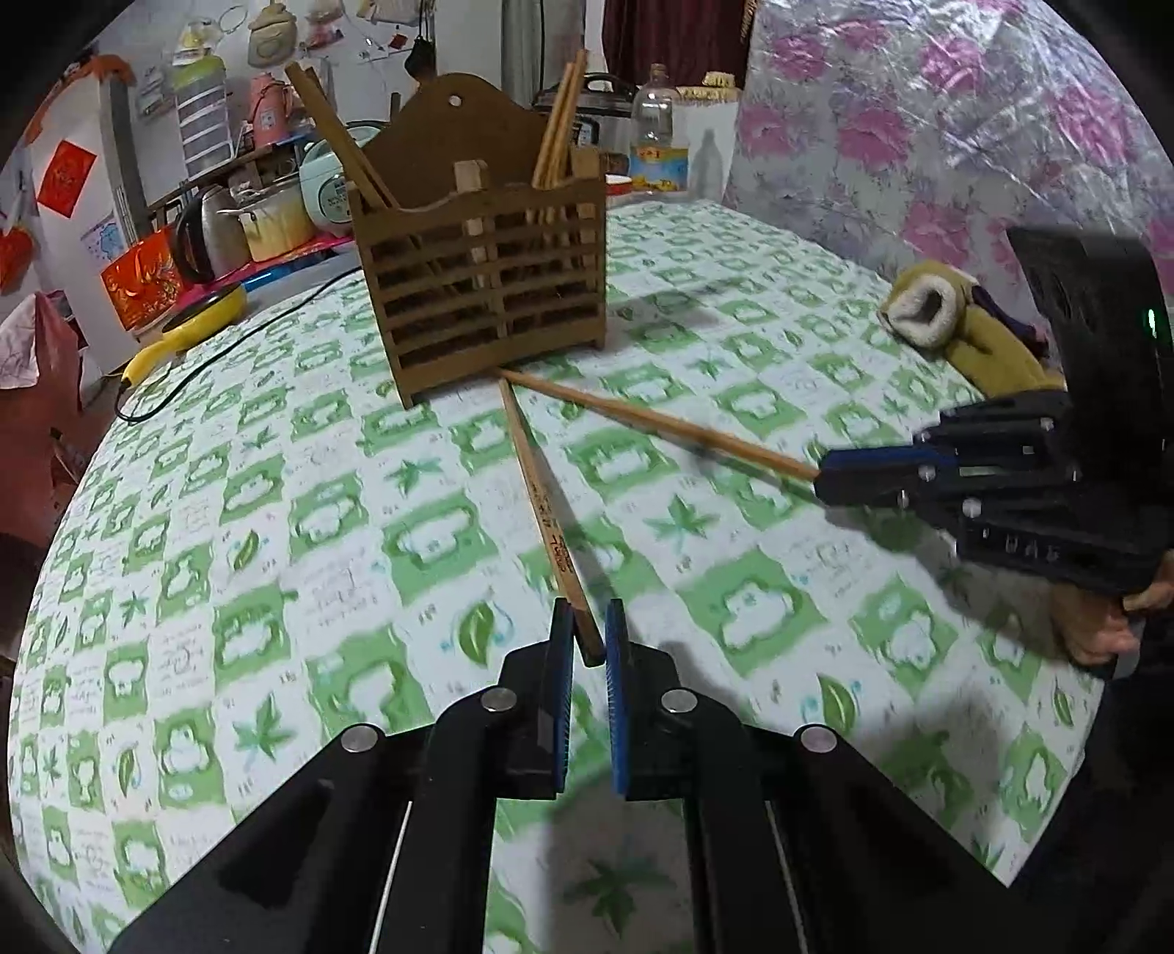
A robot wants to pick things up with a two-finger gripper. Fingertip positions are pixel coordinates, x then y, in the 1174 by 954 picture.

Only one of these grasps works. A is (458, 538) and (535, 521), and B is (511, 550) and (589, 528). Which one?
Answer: B

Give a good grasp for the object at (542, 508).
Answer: [[508, 523], [577, 508]]

